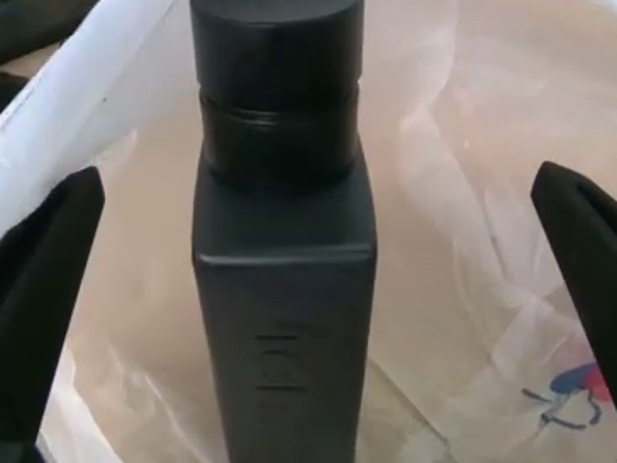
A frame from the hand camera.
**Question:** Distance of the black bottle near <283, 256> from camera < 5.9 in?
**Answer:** Yes.

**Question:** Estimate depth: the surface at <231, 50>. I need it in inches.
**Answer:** Approximately 3.4 in.

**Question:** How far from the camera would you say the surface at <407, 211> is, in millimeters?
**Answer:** Approximately 246 mm.

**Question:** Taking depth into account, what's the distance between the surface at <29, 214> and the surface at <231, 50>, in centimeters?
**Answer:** Approximately 4.7 cm.

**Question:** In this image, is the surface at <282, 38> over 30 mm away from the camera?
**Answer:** Yes.

